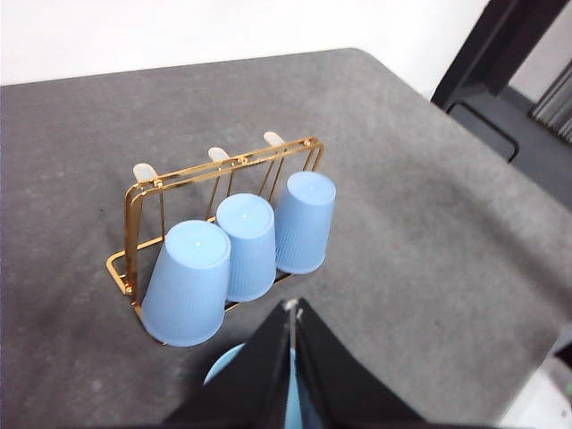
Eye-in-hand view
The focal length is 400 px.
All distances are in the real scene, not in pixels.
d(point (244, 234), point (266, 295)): 0.161 m.
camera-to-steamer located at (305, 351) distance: Not in the image.
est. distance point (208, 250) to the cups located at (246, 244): 0.045 m.
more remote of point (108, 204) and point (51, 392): Point (108, 204).
